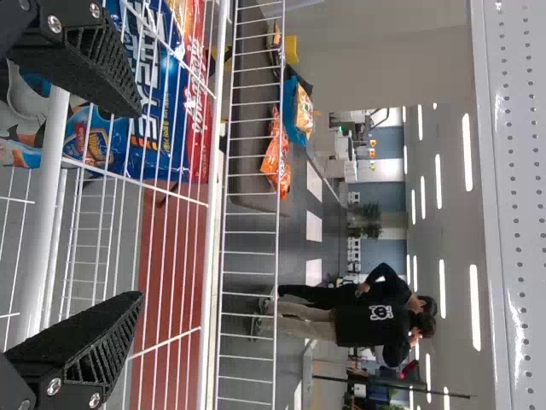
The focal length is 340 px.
- further back: the point at (x=489, y=112) or the point at (x=223, y=348): the point at (x=223, y=348)
- estimated depth of the point at (x=14, y=68): 392 millimeters
- camera-to-point at (x=292, y=67) distance: 1750 millimeters
- the point at (x=262, y=108) or the point at (x=0, y=111) nearer camera: the point at (x=0, y=111)
- real distance the point at (x=292, y=67) to the point at (x=262, y=108): 626 millimeters
- distance camera to the point at (x=31, y=389): 88 millimeters
- 3D dist the point at (x=0, y=111) to the point at (x=489, y=112): 572 millimeters
